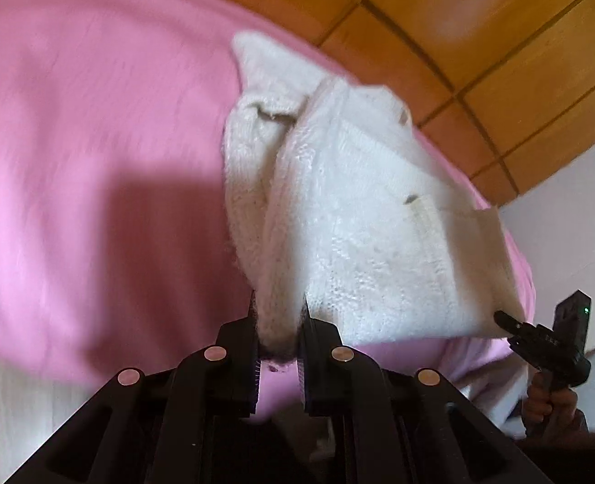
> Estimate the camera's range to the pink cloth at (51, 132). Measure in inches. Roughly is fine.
4 in.
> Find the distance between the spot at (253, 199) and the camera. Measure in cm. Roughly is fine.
15 cm.
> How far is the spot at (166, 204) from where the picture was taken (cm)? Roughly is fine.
13 cm.
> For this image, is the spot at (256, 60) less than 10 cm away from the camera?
No.
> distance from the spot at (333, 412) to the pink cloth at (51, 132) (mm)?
173 mm.
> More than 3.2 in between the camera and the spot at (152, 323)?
Yes.
